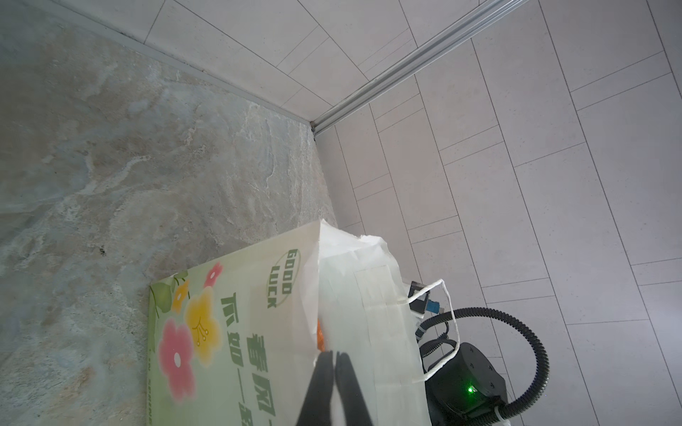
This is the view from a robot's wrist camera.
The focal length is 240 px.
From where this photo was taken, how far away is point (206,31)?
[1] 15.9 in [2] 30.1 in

1

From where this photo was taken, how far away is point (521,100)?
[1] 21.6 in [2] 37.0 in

1

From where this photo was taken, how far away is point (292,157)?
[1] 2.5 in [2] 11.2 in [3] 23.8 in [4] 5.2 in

3

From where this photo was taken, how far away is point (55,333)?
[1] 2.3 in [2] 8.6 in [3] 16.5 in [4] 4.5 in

2

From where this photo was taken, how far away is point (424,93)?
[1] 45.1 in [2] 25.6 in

2

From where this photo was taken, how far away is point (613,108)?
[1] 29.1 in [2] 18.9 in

2

